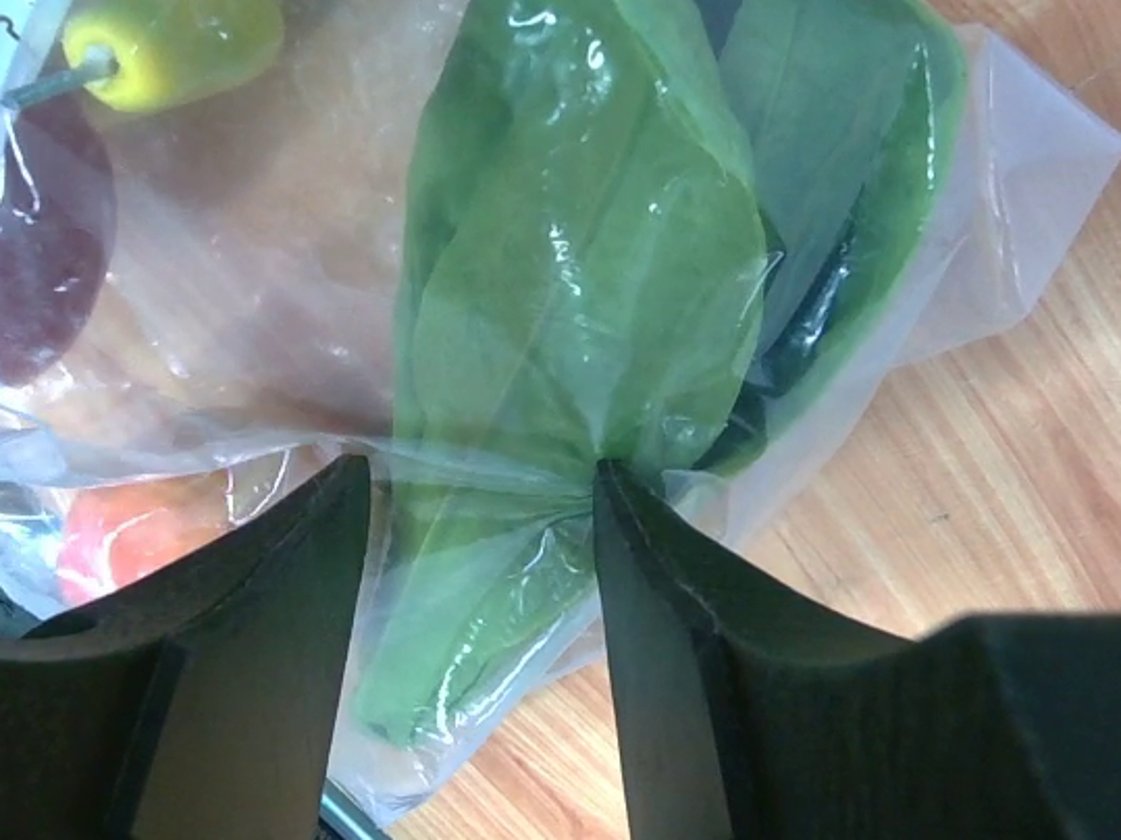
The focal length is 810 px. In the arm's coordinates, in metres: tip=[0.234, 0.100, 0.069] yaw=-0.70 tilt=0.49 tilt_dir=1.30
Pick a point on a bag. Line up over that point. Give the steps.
Bag: at (1022, 169)
Spot straight below the gripper: (479, 478)
Error right in the picture ≈ 0.094 m
Error up in the picture ≈ 0.052 m
Picture right, in the arm's axes = (cos(yaw), sin(yaw)) = (cos(-0.70), sin(-0.70)) = (0.765, -0.644)
Picture up, in the arm's axes = (-sin(yaw), cos(yaw)) = (0.644, 0.765)
Move = error right * picture right + error up * picture up = 0.094 * (0.765, -0.644) + 0.052 * (0.644, 0.765) = (0.105, -0.021) m
New position = tip + move = (0.234, 0.100) + (0.105, -0.021) = (0.339, 0.079) m
Length of the move = sqrt(0.105^2 + (-0.021)^2) = 0.107 m
Lined up to begin with (within 0.02 m)? 0.107 >= 0.02, so no
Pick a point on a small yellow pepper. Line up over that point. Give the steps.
Small yellow pepper: at (188, 25)
Spot straight below the gripper: (479, 478)
Error right in the picture ≈ -0.046 m
Error up in the picture ≈ 0.078 m
Picture right, in the arm's axes = (cos(yaw), sin(yaw)) = (cos(-0.70), sin(-0.70)) = (0.765, -0.644)
Picture up, in the arm's axes = (-sin(yaw), cos(yaw)) = (0.644, 0.765)
Move = error right * picture right + error up * picture up = -0.046 * (0.765, -0.644) + 0.078 * (0.644, 0.765) = (0.015, 0.089) m
New position = tip + move = (0.234, 0.100) + (0.015, 0.089) = (0.249, 0.189) m
Length of the move = sqrt(0.015^2 + 0.089^2) = 0.090 m
Lined up to begin with (within 0.02 m)? 0.090 >= 0.02, so no
